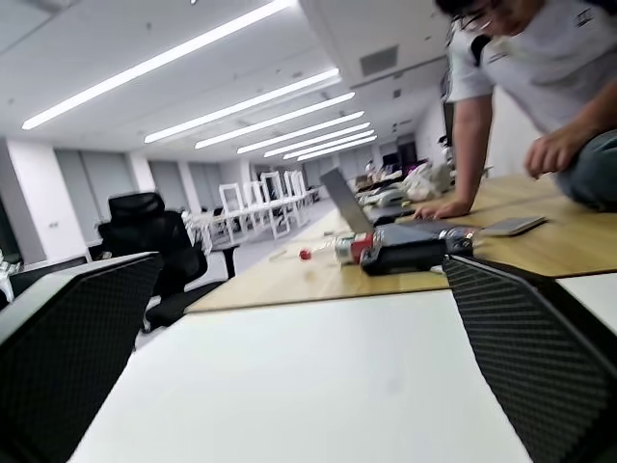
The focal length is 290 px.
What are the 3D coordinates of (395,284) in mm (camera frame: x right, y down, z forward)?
(150, 64, 509)

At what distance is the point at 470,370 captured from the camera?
0.267 m

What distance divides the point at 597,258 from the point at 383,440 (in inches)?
17.10

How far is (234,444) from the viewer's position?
0.825ft

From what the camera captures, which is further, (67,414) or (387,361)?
(387,361)

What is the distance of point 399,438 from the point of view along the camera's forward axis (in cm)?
21.8

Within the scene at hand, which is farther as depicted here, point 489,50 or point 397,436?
point 489,50

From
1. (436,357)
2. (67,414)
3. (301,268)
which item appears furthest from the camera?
(301,268)

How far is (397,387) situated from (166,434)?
0.227 metres

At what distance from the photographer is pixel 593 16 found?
2.118 feet

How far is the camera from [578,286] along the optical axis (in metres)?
0.362

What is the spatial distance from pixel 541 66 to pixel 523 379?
1.024 metres

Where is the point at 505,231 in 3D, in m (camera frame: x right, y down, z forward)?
(0.421, -0.033, 0.629)

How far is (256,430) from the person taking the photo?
10.23 inches

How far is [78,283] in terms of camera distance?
6.2cm

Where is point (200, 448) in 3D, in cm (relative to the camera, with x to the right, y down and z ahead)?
(-9.7, 17.6, 25.7)

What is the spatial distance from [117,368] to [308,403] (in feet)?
0.794

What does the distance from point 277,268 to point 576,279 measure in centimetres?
62.1

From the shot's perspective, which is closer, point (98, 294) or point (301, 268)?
point (98, 294)

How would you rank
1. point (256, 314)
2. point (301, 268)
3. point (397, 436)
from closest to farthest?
point (397, 436)
point (256, 314)
point (301, 268)

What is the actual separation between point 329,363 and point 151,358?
300 millimetres

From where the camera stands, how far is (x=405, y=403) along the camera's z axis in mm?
248

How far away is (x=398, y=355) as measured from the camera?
1.030ft
